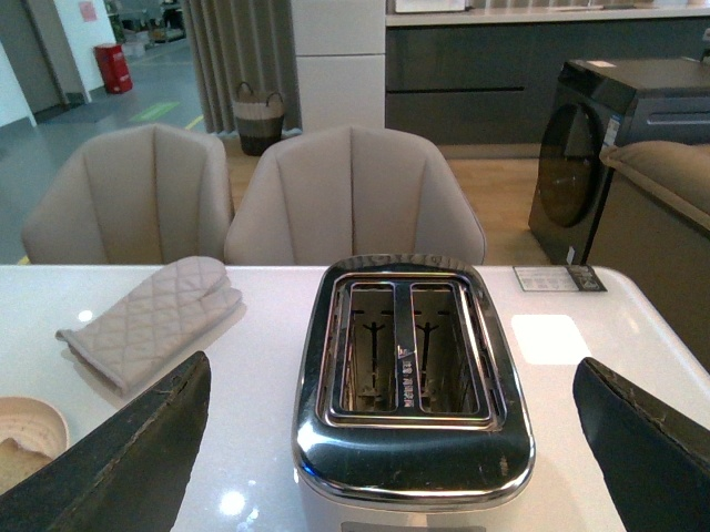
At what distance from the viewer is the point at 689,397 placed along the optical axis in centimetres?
53.2

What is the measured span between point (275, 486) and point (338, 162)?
63.7 cm

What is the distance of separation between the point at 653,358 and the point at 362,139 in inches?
24.75

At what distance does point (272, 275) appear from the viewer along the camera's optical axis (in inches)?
30.13

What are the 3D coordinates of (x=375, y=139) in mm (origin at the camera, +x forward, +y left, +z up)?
(893, -41, 267)

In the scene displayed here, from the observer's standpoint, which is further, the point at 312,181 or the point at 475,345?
the point at 312,181

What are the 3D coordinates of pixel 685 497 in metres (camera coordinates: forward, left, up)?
(0.071, -0.054, -0.037)

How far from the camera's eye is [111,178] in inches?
37.63

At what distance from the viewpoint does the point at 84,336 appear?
57.9cm

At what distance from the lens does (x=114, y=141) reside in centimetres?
94.9

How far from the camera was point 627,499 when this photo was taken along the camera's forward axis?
8.4 cm

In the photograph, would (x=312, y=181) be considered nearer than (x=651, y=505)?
No

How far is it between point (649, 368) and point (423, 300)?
0.374 metres

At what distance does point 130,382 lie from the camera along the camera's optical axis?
0.521 metres

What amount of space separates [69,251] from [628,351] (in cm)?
106.5

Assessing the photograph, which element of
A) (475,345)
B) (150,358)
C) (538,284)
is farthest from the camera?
(538,284)

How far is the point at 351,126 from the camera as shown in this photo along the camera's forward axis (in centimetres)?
91.3

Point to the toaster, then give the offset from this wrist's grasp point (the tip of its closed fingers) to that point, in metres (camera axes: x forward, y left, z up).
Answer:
[411,377], offset (0.206, -0.031, -0.051)
